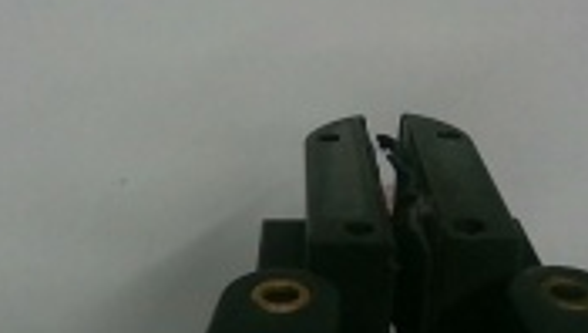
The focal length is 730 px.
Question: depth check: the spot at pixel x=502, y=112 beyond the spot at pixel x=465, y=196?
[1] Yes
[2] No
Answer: 1

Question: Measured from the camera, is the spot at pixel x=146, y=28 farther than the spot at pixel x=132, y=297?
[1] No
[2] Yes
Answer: 2

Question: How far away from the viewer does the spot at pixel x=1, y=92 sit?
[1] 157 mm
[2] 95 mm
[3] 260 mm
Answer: 1

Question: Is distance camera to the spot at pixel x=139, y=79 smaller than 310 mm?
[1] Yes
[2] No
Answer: 1

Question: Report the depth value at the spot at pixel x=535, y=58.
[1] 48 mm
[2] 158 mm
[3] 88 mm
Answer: 2

